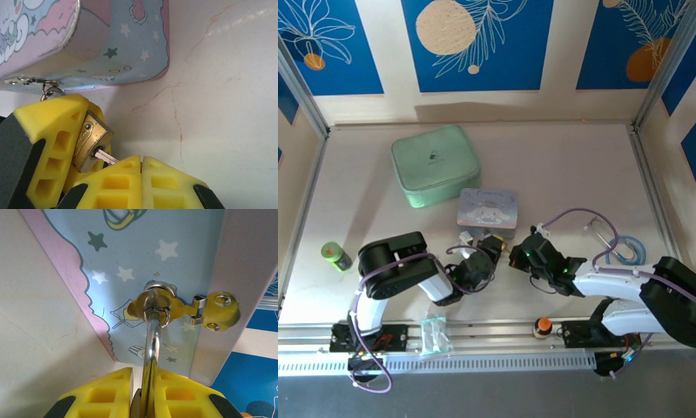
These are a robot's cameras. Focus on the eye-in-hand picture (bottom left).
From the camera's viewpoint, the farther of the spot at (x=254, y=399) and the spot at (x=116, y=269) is the spot at (x=254, y=399).
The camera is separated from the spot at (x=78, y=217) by fifty millimetres.
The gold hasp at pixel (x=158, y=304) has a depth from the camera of sixty-two millimetres.
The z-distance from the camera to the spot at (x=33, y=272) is sixty-one millimetres.
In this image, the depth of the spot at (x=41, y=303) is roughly sixty-five millimetres.
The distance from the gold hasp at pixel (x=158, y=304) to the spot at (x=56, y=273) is forty-four millimetres.
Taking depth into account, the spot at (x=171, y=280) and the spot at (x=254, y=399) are six hundred eighty-five millimetres apart.
